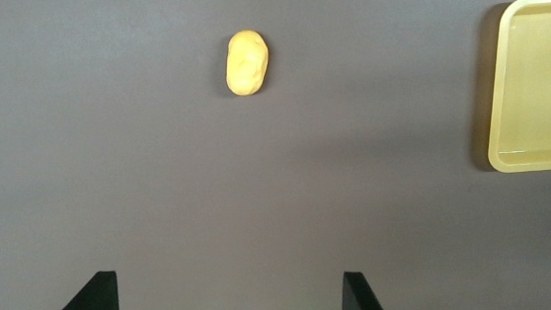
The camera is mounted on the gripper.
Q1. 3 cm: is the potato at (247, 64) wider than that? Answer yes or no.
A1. yes

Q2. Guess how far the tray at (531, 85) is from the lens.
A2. 58.4 cm

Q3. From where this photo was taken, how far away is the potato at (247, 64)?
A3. 52.1 cm

